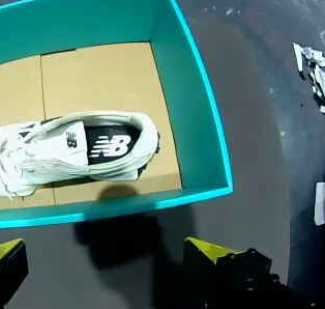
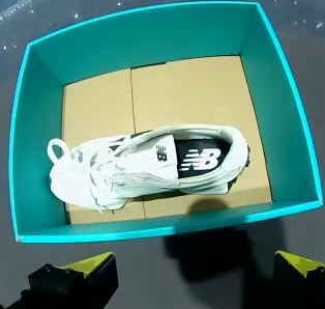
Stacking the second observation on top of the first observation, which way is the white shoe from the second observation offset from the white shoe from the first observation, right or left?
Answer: right
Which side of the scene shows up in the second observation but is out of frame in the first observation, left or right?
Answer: left
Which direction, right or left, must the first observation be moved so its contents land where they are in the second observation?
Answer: right
